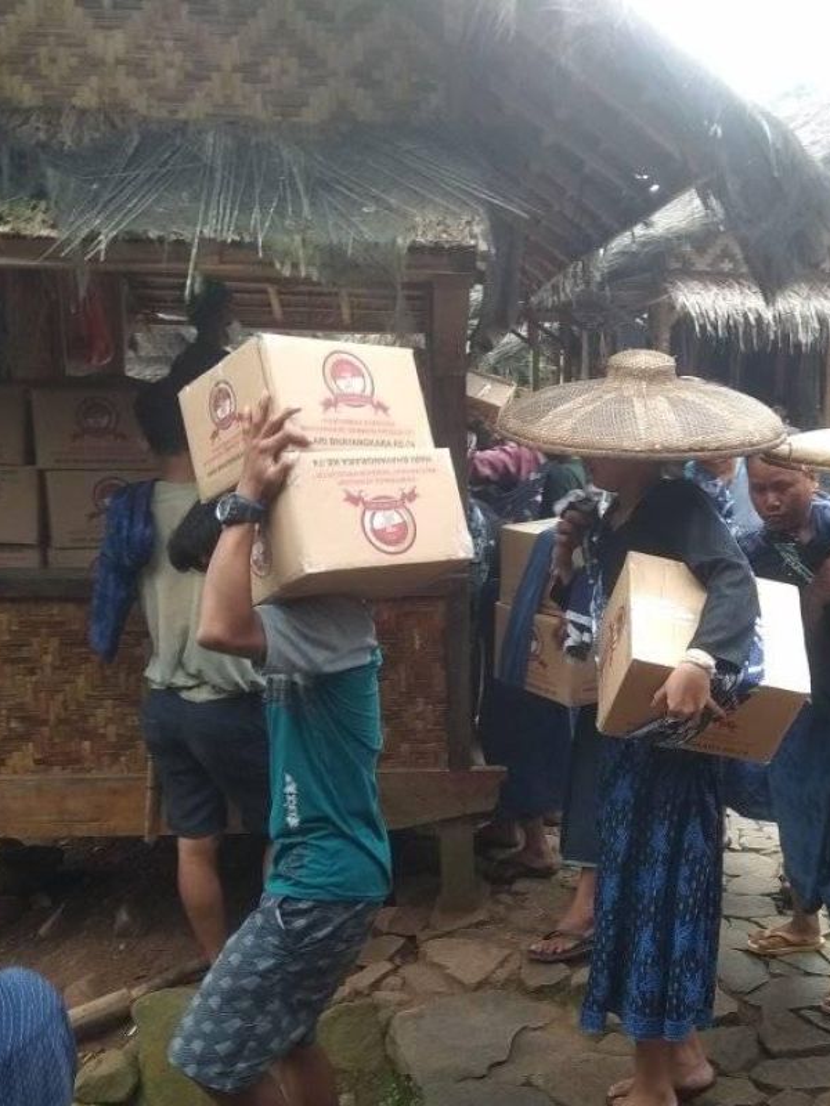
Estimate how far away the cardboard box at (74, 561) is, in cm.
431.6
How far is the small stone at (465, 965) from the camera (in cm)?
395.9
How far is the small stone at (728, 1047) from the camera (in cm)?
341.0
